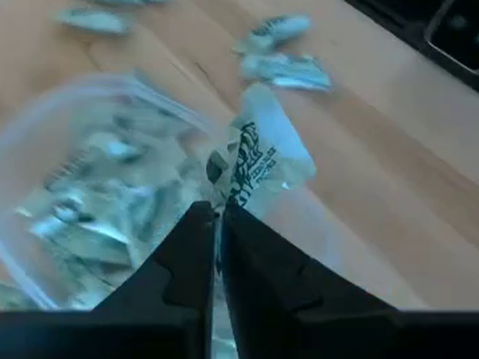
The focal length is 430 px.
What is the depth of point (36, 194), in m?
0.190
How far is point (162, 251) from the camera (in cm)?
7.7
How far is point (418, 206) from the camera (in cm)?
22.4
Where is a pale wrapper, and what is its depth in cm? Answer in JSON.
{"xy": [290, 71], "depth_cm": 26.3}
